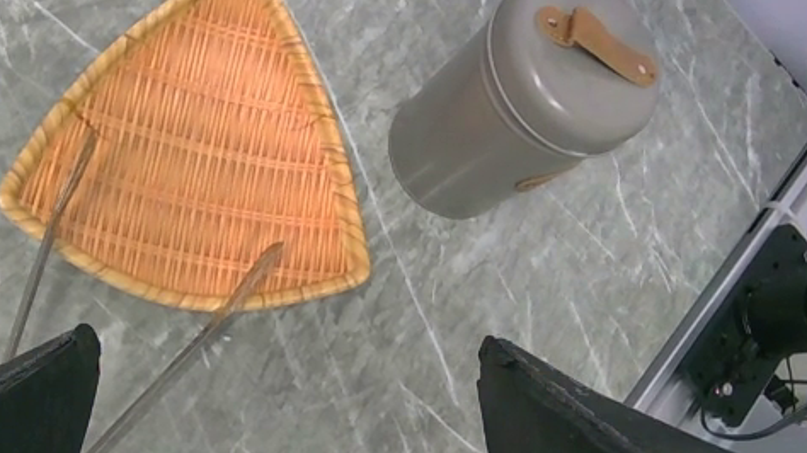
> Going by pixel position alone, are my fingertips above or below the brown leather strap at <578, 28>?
below
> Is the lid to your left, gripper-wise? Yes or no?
no
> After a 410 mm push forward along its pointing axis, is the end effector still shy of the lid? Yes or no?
no
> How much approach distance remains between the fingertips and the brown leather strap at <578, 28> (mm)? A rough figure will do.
approximately 242 mm
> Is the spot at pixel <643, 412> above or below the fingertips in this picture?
below
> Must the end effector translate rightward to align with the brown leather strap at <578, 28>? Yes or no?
yes
